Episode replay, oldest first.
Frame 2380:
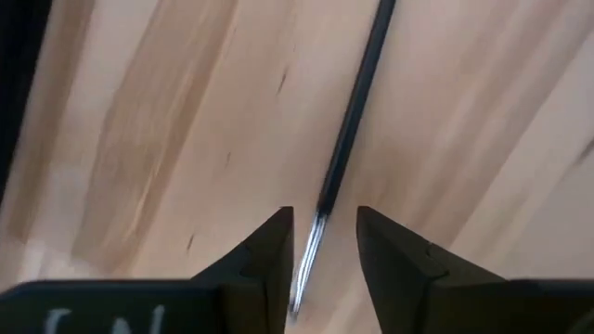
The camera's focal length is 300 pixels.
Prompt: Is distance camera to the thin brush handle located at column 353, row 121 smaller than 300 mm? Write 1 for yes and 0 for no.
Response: 1

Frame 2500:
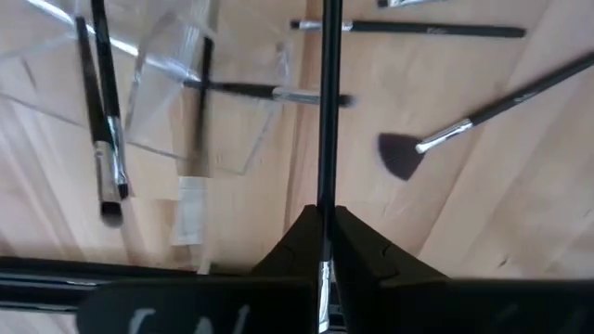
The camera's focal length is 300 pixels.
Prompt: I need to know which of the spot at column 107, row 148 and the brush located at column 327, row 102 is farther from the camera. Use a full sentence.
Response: Between the spot at column 107, row 148 and the brush located at column 327, row 102, the object deeper in the scene is the spot at column 107, row 148.

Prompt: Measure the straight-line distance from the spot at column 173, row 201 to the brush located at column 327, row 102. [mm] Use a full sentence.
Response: The distance of the spot at column 173, row 201 from the brush located at column 327, row 102 is about 218 mm.

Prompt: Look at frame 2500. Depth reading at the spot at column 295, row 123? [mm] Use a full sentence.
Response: The scene depth at the spot at column 295, row 123 is 220 mm.

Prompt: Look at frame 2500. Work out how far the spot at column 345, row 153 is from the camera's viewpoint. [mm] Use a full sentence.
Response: The spot at column 345, row 153 is at a depth of 234 mm.

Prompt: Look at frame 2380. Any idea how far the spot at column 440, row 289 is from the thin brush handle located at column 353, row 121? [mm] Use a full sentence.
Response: The direct distance between the spot at column 440, row 289 and the thin brush handle located at column 353, row 121 works out to 71 mm.

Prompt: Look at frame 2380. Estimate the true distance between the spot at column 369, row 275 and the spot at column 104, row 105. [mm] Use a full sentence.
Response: Going straight from the spot at column 369, row 275 to the spot at column 104, row 105 covers 123 mm.

